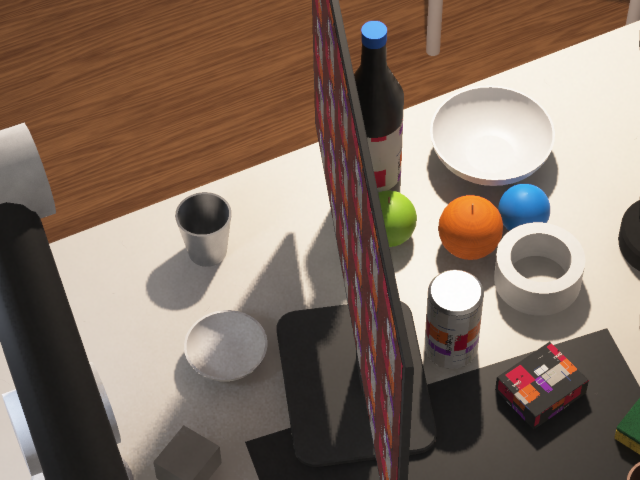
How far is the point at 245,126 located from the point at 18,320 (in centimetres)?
170.6

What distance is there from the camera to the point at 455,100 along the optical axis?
7.275 ft

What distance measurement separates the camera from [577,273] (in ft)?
6.673

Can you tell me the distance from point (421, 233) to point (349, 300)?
0.286 metres

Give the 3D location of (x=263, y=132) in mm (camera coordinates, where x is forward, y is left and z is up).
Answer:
(3171, 109, 207)

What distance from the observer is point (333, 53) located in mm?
1711

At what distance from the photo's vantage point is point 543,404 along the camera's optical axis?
194.0 centimetres

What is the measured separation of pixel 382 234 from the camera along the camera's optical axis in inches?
58.83

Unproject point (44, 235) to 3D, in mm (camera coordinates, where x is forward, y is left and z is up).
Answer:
(1551, 259, 4)

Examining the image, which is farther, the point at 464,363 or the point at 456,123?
the point at 456,123

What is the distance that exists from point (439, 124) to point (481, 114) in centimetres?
6.9

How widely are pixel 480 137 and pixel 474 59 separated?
107.8cm

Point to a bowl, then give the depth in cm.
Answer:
(225, 345), 203.0 cm

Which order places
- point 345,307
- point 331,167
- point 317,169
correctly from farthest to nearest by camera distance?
point 317,169, point 345,307, point 331,167

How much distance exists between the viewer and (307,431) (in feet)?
6.384

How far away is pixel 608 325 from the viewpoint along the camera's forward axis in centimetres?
204.4

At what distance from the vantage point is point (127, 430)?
6.444 ft

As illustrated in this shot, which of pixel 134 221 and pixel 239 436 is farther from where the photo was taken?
pixel 134 221
